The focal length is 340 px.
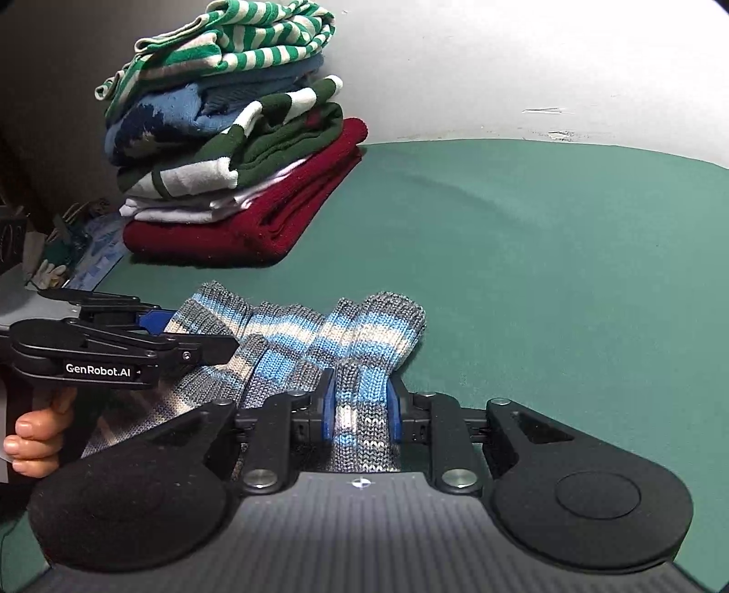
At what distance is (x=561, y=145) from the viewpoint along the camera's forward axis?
0.933 ft

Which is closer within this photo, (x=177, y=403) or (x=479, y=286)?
(x=177, y=403)

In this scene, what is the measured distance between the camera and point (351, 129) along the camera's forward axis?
335mm

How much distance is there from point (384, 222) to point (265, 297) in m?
0.113

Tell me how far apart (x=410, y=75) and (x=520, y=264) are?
25.4cm

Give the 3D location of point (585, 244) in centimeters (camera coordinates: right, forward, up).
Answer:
(15.2, 19.4, 3.4)

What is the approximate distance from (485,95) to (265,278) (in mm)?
292

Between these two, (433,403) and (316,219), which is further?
(316,219)

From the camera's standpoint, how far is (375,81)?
33.5 cm

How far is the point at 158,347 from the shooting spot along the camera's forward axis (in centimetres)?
15.3

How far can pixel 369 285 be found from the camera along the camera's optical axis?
22.9cm

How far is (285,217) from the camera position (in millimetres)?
287

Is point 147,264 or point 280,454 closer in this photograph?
point 280,454

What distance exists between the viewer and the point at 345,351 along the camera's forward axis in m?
0.146

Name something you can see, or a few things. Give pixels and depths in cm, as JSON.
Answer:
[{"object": "white wall", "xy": [546, 59], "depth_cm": 23.9}]

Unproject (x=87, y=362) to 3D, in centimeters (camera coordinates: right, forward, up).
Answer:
(-12.7, 11.6, -3.1)

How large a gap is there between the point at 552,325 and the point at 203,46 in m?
0.290

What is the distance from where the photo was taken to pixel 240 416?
3.26 inches
